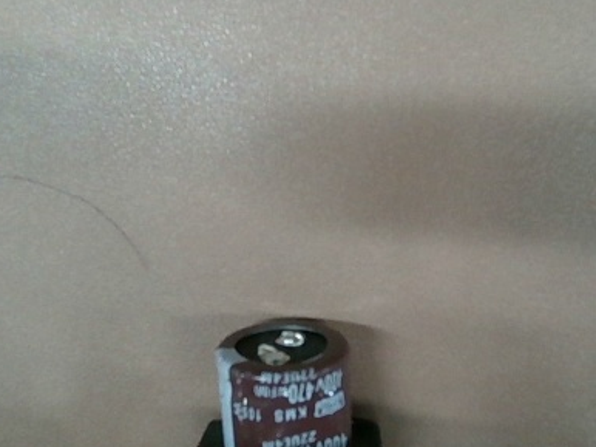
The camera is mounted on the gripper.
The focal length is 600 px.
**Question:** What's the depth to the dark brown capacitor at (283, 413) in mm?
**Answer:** 122

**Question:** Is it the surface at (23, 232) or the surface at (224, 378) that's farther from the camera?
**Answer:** surface at (23, 232)

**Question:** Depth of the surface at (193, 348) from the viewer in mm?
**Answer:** 154

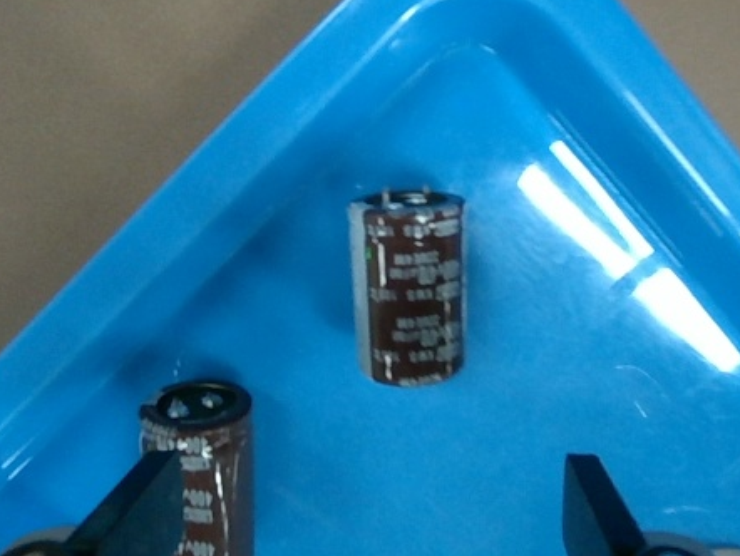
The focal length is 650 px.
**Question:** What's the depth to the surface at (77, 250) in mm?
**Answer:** 184

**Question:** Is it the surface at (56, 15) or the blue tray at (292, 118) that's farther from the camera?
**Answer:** surface at (56, 15)

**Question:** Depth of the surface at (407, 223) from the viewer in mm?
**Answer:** 154

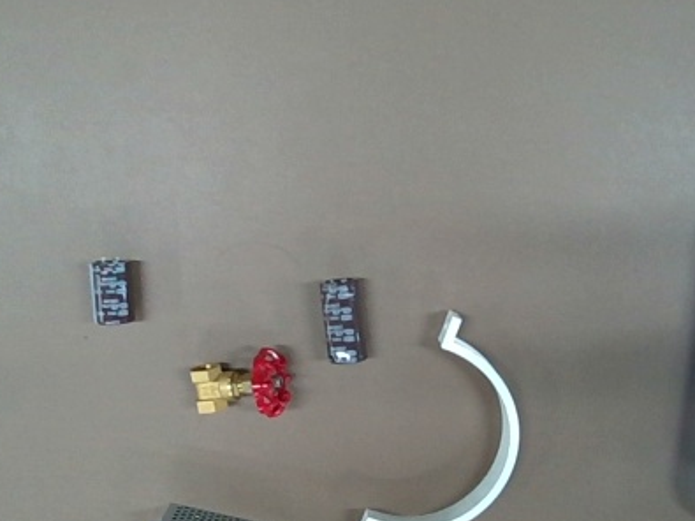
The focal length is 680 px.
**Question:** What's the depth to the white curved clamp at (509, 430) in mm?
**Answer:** 511

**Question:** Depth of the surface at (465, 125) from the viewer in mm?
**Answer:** 513

